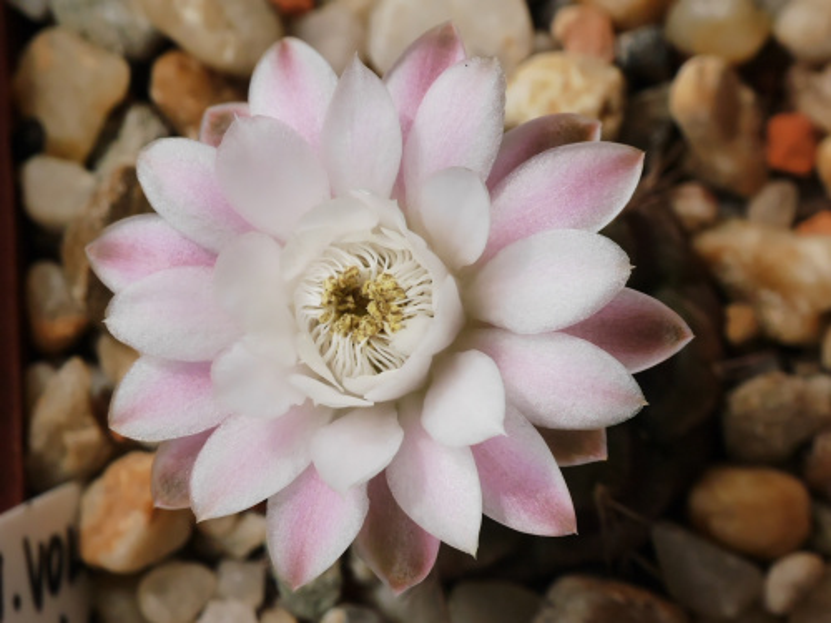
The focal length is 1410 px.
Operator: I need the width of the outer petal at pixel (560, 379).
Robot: 0.8 cm
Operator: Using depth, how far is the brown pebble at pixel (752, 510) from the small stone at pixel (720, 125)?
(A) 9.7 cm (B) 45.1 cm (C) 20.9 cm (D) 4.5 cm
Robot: D
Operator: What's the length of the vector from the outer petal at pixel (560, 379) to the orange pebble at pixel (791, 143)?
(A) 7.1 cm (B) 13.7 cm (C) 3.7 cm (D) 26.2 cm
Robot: A
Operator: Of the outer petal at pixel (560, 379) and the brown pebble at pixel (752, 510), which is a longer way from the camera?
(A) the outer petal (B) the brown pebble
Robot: B
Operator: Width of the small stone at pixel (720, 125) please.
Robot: 0.9 cm
